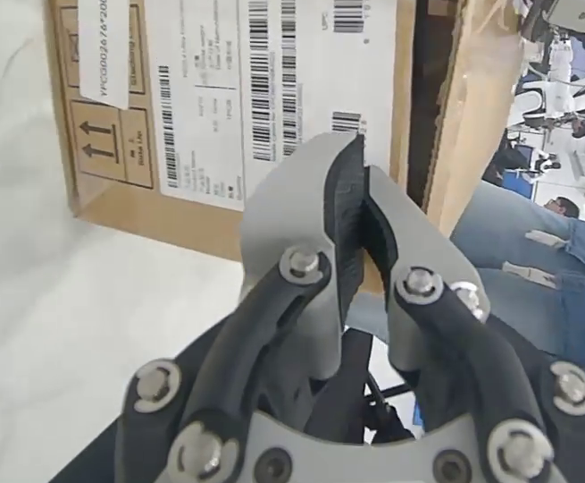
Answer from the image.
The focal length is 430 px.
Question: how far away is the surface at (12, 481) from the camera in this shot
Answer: Approx. 9.0 inches.

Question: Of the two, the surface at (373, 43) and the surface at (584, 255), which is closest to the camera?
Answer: The surface at (373, 43).

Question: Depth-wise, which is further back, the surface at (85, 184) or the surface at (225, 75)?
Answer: The surface at (85, 184).

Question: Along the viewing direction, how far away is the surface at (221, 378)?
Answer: Approx. 2.9 inches.

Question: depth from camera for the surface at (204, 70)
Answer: Approx. 6.0 inches.

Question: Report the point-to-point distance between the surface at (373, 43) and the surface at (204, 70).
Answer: Approx. 2.5 inches.

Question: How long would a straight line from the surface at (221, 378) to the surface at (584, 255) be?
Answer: Approx. 31.3 inches.

